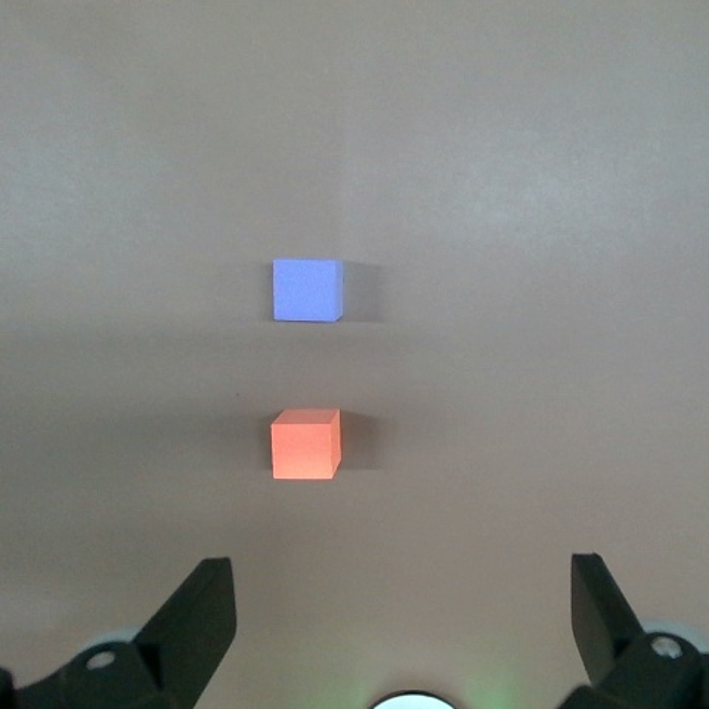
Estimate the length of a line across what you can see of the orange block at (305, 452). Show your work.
Actual span ~ 7.4 cm
Opposite edges: (305, 409), (305, 479)
Apparent span = 479 - 409 = 70 px
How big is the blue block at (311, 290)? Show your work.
Actual span ~ 6.6 cm
Opposite edges: (274, 289), (342, 291)
Apparent span = sqrt((342 - 274)**2 + (291 - 289)**2) = 68 px
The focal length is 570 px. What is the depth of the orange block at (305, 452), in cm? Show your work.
Depth = focal length * actual span / apparent span = 570 * 7.4 / 70 = 60.3 cm
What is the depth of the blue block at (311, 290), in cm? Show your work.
Depth = focal length * actual span / apparent span = 570 * 6.6 / 68 = 55.3 cm
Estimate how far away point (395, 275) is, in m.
0.620
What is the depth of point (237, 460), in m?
0.658
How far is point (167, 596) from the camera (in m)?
0.689
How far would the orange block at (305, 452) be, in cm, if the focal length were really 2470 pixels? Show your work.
Depth = focal length * actual span / apparent span = 2470 * 7.4 / 70 = 261.1 cm
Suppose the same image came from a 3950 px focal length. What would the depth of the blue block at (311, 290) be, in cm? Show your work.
Depth = focal length * actual span / apparent span = 3950 * 6.6 / 68 = 383.4 cm
